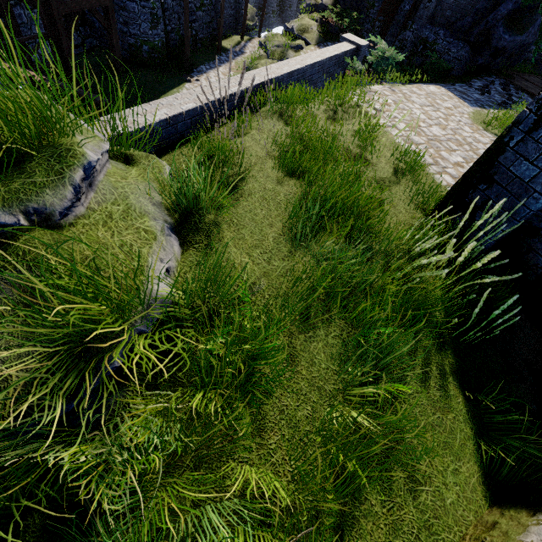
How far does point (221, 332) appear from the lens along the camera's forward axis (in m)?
2.55

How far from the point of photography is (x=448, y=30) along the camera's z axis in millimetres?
14625

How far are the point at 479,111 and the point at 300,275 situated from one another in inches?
425

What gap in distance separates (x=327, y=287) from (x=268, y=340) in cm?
95

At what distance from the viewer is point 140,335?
2.07m

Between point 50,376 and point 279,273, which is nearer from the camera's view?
point 50,376

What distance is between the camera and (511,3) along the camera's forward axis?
38.8ft

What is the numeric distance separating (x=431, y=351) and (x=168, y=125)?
523 centimetres

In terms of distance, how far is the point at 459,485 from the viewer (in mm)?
2223

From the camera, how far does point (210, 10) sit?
61.4 ft

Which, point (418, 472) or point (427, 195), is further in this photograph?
point (427, 195)

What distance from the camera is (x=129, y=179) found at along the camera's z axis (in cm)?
287

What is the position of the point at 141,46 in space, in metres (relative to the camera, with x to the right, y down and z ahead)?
(-6.98, -12.07, 14.55)

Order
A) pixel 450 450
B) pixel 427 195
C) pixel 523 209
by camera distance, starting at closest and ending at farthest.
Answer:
pixel 450 450, pixel 523 209, pixel 427 195

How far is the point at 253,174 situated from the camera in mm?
4164

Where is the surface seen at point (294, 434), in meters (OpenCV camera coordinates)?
(0.19, 1.33, 2.21)

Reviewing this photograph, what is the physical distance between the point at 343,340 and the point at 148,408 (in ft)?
6.12

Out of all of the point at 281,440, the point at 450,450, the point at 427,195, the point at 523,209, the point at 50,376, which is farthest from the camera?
the point at 427,195

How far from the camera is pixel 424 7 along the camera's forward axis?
1479 cm

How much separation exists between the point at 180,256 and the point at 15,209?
1.29 meters

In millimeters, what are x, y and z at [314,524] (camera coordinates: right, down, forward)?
(307, 1788, 1910)

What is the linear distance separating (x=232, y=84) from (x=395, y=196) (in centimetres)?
430

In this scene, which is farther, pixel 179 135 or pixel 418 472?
pixel 179 135
